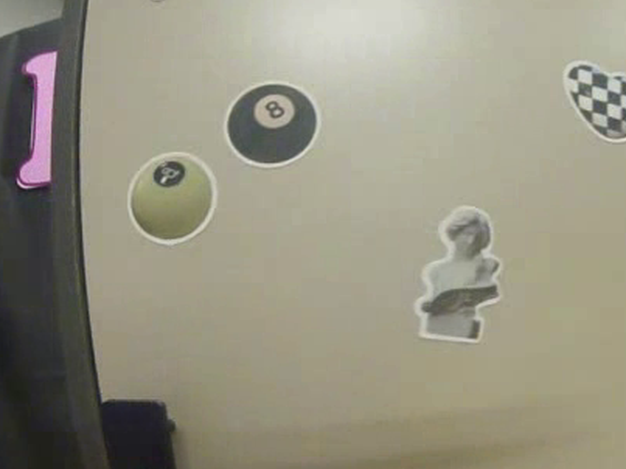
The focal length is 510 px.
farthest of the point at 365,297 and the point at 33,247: point at 33,247
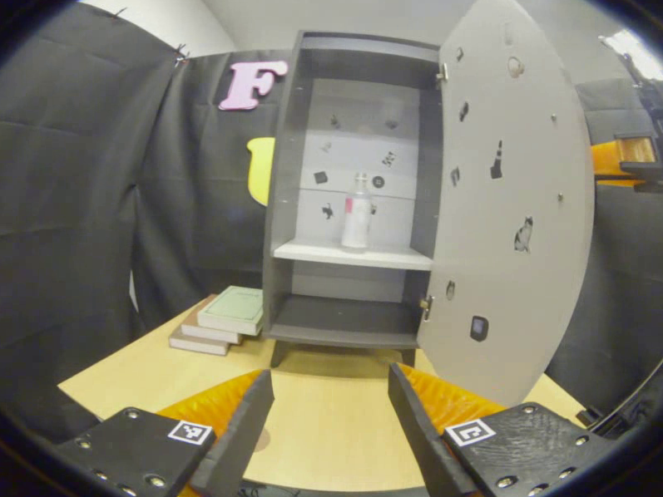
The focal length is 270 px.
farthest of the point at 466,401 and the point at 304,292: point at 304,292
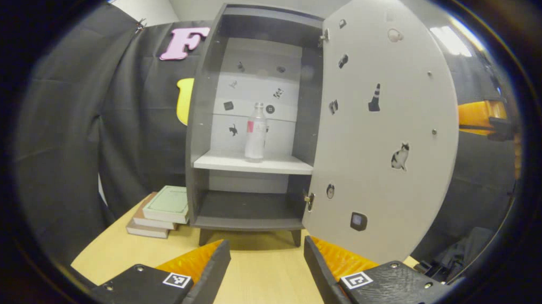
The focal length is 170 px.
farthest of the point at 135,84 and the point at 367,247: point at 135,84
